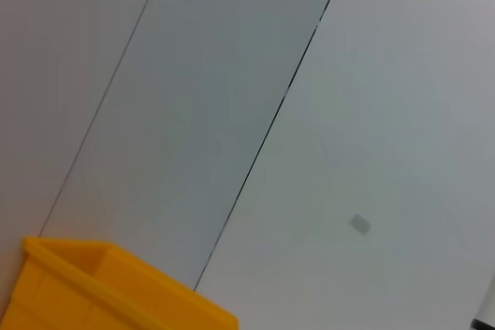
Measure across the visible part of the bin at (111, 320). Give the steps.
Physical span ≈ 22.5 cm
Edge pixels: (2, 315), (233, 315)
Span in pixels = 233 − 2 = 231 px
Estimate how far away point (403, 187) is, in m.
0.855
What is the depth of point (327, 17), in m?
0.927
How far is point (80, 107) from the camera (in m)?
0.536
